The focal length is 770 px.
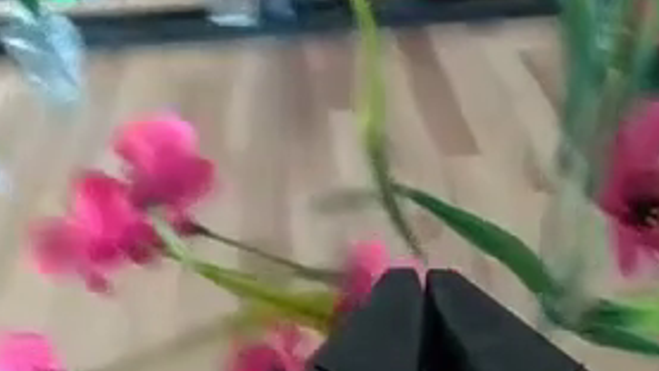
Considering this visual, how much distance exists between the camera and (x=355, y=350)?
0.08 meters

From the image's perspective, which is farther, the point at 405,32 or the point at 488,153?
the point at 405,32

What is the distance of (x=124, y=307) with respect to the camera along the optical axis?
559 mm

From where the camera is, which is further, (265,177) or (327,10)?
(327,10)

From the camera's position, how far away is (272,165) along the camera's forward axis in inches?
27.80

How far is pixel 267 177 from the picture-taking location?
0.69 meters

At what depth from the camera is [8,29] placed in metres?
0.80

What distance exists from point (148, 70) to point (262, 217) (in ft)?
1.06

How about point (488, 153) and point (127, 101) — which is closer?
point (488, 153)

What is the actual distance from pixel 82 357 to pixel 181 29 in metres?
0.53

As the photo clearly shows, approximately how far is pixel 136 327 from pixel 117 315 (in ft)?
0.07

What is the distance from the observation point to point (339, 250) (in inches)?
23.64

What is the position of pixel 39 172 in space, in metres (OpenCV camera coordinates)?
(-0.265, -0.012, 0.714)

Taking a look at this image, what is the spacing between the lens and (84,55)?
3.040 ft

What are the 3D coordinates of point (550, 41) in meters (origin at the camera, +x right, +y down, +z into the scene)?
(0.262, -0.170, 0.900)

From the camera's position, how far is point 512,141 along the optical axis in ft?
2.37

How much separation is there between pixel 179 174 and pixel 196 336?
0.39 meters
